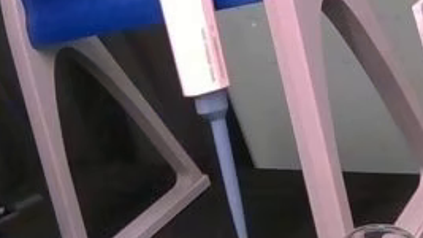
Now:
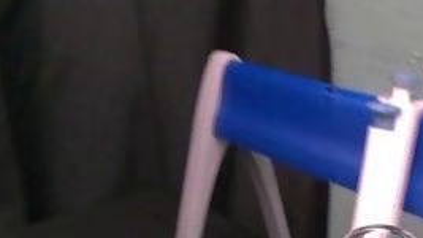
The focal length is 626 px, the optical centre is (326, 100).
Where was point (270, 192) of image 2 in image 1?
[130, 96]
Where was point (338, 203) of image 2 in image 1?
[248, 122]
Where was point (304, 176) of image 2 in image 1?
hidden
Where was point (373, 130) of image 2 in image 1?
out of view
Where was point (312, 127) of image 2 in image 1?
out of view
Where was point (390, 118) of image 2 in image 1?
out of view
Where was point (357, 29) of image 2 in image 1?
out of view
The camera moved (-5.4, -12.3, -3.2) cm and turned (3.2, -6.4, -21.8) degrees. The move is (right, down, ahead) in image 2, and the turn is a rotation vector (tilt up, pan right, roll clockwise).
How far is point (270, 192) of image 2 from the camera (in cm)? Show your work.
Same point in image 1: (130, 96)
Lens distortion: small
With the camera's turn undone = (130, 96) rotated by (-3.2, 6.4, 21.8) degrees = (212, 72)
Disparity in y = 72 - 192 = -120 px
Pixels from centre = 72 - 100 = -28 px
Depth = (focal length * move down - pixels from centre * move ahead) / disparity = (626 * (-12.3) - (-28) * (-3.2)) / (-120) = (-7699.8 - 89.6) / (-120) = -7789.4 / (-120) = 64.9 cm
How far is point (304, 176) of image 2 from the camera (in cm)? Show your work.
Same point in image 1: hidden, so can't triangulate
Estimated depth: about 112.5 cm
